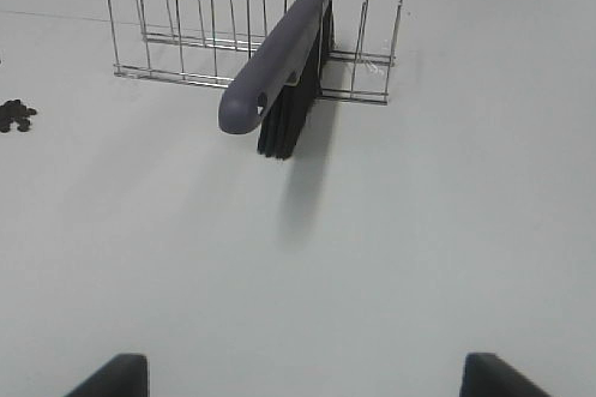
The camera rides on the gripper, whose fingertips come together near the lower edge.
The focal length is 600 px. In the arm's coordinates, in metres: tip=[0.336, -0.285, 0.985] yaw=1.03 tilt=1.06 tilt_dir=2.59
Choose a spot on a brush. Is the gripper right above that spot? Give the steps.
Brush: pixel (281, 62)
Going straight down, the gripper lands: below the picture
Gap right in the picture ~ -0.007 m
Gap up in the picture ~ 0.346 m
Picture right, in the arm's axes = (cos(yaw), sin(yaw)) = (cos(1.03), sin(1.03)) = (0.515, 0.857)
Picture up, in the arm's axes = (-sin(yaw), cos(yaw)) = (-0.857, 0.515)
Move = gap right * picture right + gap up * picture up = -0.007 * (0.515, 0.857) + 0.346 * (-0.857, 0.515) = (-0.300, 0.172) m
Goal = tip + move = (0.336, -0.285) + (-0.300, 0.172) = (0.036, -0.113) m
Distance to move = sqrt((-0.300)**2 + 0.172**2) = 0.346 m
Lined up (within 0.02 m)? 0.346 >= 0.02, so no
